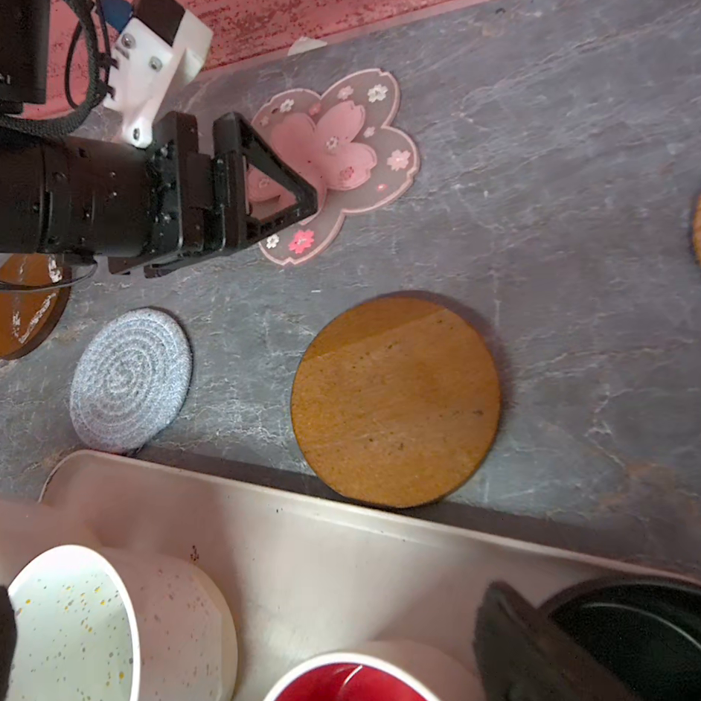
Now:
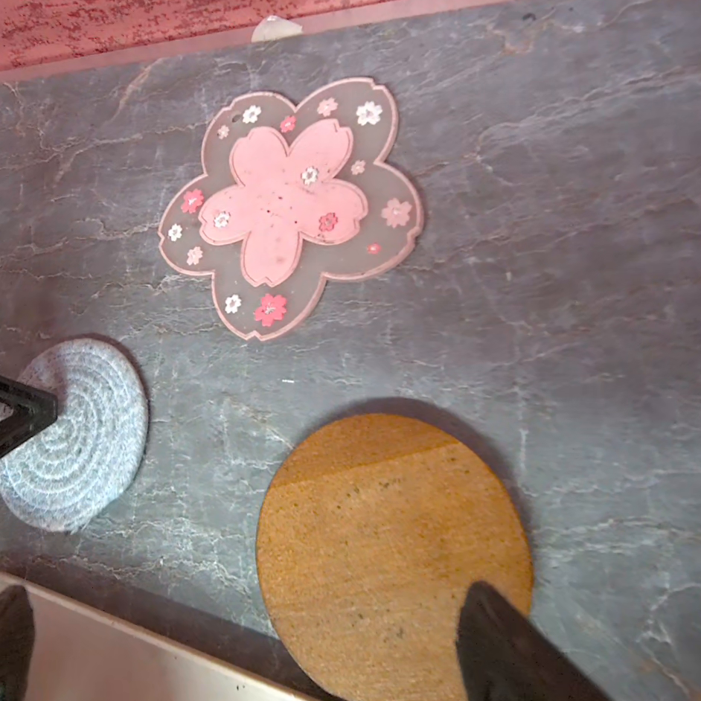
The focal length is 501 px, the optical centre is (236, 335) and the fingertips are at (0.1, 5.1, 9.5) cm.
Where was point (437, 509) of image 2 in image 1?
[429, 357]
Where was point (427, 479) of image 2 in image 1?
[421, 338]
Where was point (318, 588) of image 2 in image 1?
[339, 425]
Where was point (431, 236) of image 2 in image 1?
[426, 174]
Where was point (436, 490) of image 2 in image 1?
[428, 344]
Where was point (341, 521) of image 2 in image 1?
[356, 376]
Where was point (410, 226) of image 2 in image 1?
[409, 168]
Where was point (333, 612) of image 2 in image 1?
[350, 440]
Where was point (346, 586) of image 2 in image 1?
[359, 421]
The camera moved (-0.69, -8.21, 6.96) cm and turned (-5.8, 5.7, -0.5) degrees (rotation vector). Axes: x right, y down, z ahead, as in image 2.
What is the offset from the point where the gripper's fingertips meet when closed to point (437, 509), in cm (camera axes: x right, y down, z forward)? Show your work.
In image 1: (429, 357)
Lens distortion: small
With the camera's turn undone = (429, 357) rotated by (5.8, -5.7, 0.5) degrees = (374, 308)
Disparity in y = 308 - 509 = -201 px
Pixels from centre = 308 - 335 = -27 px
Depth = (focal length × move down - pixels from centre × move ahead) / disparity = (501 × (-8.21) - (-27) × 6.96) / (-201) = (-4113.21 - (-187.92)) / (-201) = -3925.29 / (-201) = 19.5 cm
Right of the camera ≈ 7.8 cm
Down from the camera ≈ 6.3 cm
From the fingertips = (right, down, depth) - fingertips = (7.8, 6.3, 19.5) - (0.1, 5.1, 9.5) = (7.7, 1.2, 10.0) cm
Between the fingers? no
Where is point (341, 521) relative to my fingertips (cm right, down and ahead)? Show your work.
In image 1: (356, 376)
Lens distortion: small
With the camera's turn undone = (356, 376) rotated by (5.8, -5.7, 0.5) degrees = (304, 326)
Disparity in y = 326 - 521 = -195 px
Pixels from centre = 326 - 335 = -9 px
Depth = (focal length × move down - pixels from centre × move ahead) / disparity = (501 × (-8.21) - (-9) × 6.96) / (-195) = (-4113.21 - (-62.64)) / (-195) = -4050.57 / (-195) = 20.8 cm
Right of the camera ≈ 4.4 cm
Down from the camera ≈ 7.2 cm
From the fingertips = (right, down, depth) - fingertips = (4.4, 7.2, 20.8) - (0.1, 5.1, 9.5) = (4.3, 2.1, 11.3) cm
Between the fingers? no
